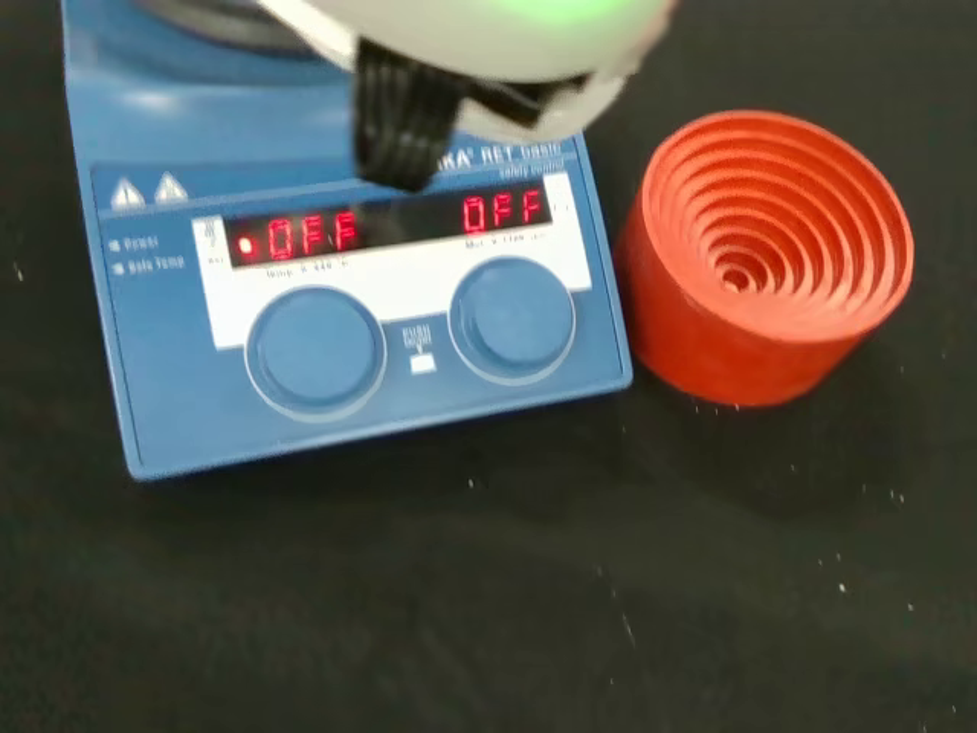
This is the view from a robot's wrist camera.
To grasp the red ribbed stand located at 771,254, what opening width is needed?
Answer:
9.1 cm
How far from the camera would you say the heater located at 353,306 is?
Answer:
28.6 cm
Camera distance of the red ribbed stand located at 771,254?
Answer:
35.1 cm
